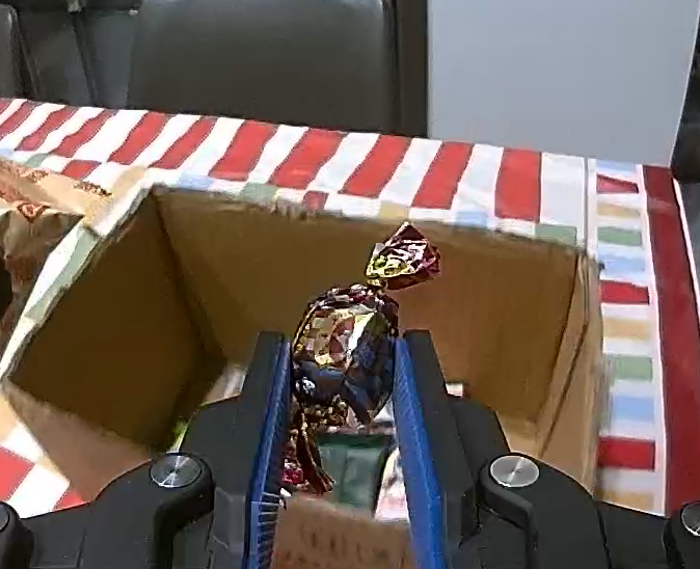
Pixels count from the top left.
> Measure the surface at (117, 72) to the surface at (308, 160), straight line. No need to be exact.
About 151 cm.
> Find the depth of the surface at (217, 300). No need to be exact.
About 38 cm.
> depth check: the surface at (308, 160) beyond the surface at (117, 72)?
No.
> How far into the scene is the surface at (603, 263), counting from the camera? No need to be exact.
About 49 cm.
